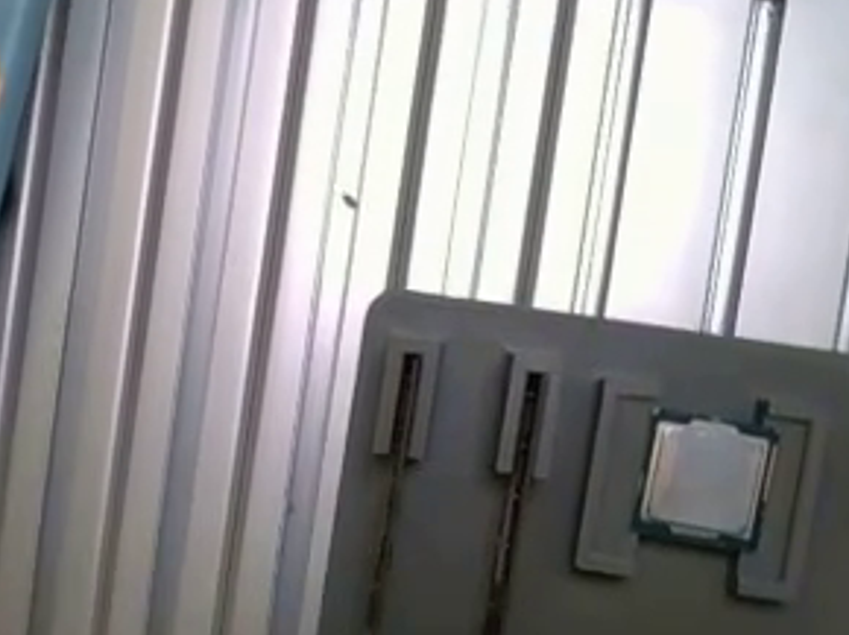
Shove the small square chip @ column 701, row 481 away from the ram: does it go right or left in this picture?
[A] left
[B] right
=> B
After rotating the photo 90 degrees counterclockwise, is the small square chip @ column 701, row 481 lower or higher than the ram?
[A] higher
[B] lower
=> A
